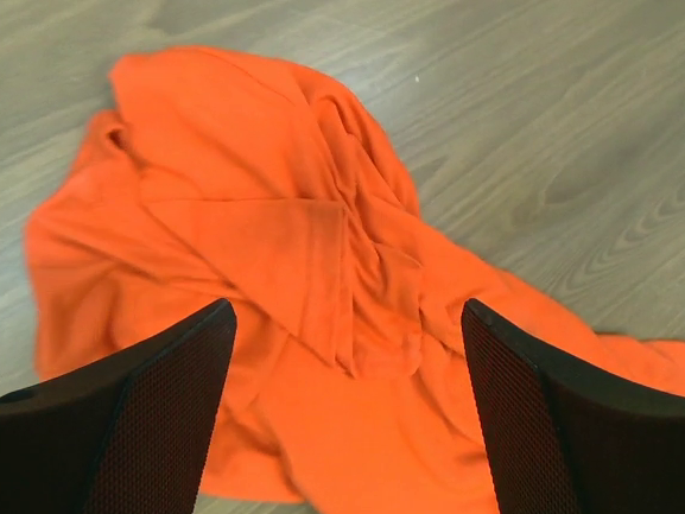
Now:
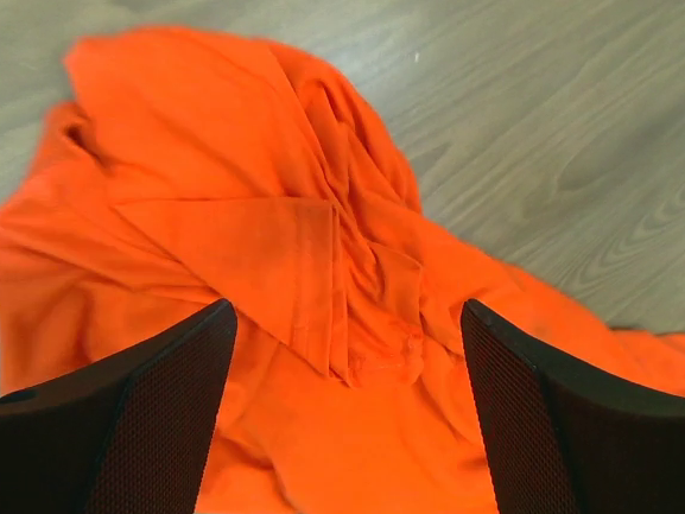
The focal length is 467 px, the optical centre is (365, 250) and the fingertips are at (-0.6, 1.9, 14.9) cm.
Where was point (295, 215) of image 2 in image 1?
[308, 215]
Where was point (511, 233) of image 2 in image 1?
[502, 240]
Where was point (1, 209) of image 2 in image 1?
[46, 204]
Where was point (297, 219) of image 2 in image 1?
[309, 218]
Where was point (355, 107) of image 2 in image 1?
[362, 121]
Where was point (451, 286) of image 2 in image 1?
[448, 286]
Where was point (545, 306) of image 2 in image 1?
[534, 309]
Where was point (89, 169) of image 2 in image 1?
[124, 170]
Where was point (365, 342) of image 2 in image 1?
[368, 335]
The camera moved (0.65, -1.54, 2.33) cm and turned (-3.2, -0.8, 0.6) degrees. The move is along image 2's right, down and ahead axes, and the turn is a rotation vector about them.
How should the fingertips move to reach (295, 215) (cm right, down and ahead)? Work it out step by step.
In image 1: (308, 215)
Lens distortion: small
With the camera's turn undone = (308, 215) rotated by (3.2, 0.8, -0.6) degrees = (314, 189)
Parallax in y = 189 − 215 = -26 px
Pixels from centre = 189 − 250 = -61 px
Depth = (focal length × move down − pixels from centre × move ahead) ÷ parallax = (467 × (-1.54) − (-61) × 2.33) ÷ (-26) = (-719.18 − (-142.13)) ÷ (-26) = -577.05 ÷ (-26) = 22.2 cm
Right of the camera = (x − centre x) × depth ÷ focal length = (295 − 365) × 22.2 ÷ 467 = -3.3 cm
Down from the camera = (y − centre y) × depth ÷ focal length = (215 − 250) × 22.2 ÷ 467 = -1.7 cm
Offset = (right, down, depth) − fingertips = (-3.3, -1.7, 22.2) − (-0.6, 1.9, 14.9) = (-2.7, -3.6, 7.3) cm
Would closing now pinch that exact spot? no
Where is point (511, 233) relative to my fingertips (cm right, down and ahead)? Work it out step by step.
In image 1: (502, 240)
Lens distortion: small
With the camera's turn undone = (502, 240) rotated by (3.2, 0.8, -0.6) degrees = (509, 212)
Parallax in y = 212 − 233 = -21 px
Pixels from centre = 212 − 250 = -38 px
Depth = (focal length × move down − pixels from centre × move ahead) ÷ parallax = (467 × (-1.54) − (-38) × 2.33) ÷ (-21) = (-719.18 − (-88.54)) ÷ (-21) = -630.64 ÷ (-21) = 30.0 cm
Right of the camera = (x − centre x) × depth ÷ focal length = (511 − 365) × 30.0 ÷ 467 = 9.4 cm
Down from the camera = (y − centre y) × depth ÷ focal length = (233 − 250) × 30.0 ÷ 467 = -1.1 cm
Offset = (right, down, depth) − fingertips = (9.4, -1.1, 30.0) − (-0.6, 1.9, 14.9) = (10.0, -3.0, 15.1) cm
Would closing now pinch that exact spot? no
